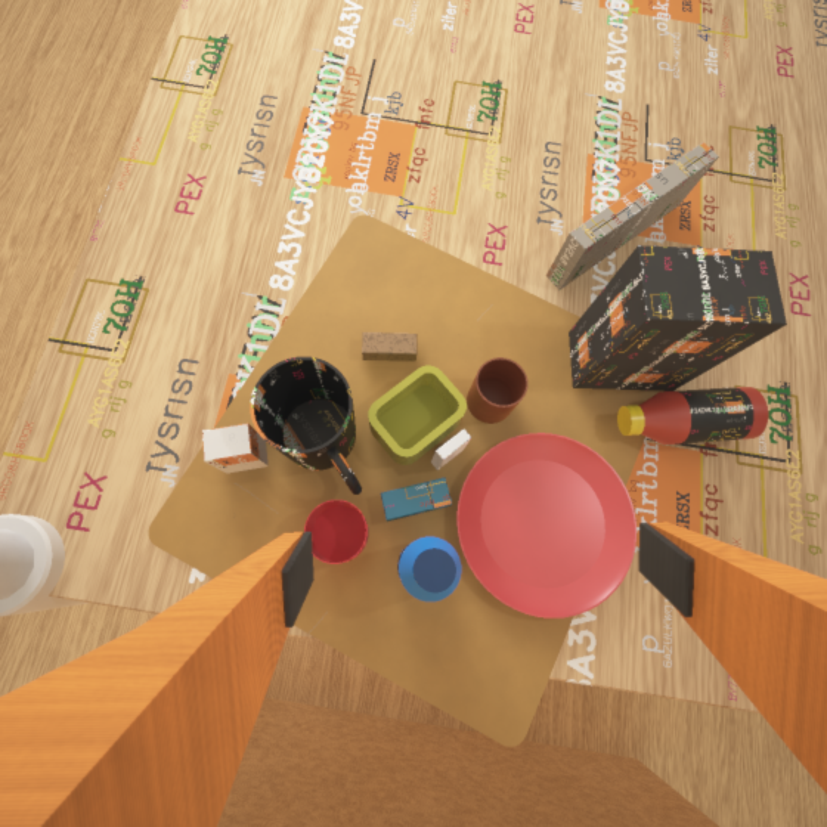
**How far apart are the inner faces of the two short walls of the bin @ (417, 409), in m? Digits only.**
0.07

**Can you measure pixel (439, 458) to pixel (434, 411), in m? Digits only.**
0.07

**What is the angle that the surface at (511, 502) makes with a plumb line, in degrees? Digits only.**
90

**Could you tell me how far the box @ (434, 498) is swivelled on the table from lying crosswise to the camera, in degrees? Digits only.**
14

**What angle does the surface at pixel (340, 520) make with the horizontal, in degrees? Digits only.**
0

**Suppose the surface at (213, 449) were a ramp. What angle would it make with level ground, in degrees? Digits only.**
0

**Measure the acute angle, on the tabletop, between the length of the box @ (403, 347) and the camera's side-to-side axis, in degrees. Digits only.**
1

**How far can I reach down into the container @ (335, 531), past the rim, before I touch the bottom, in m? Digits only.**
0.04

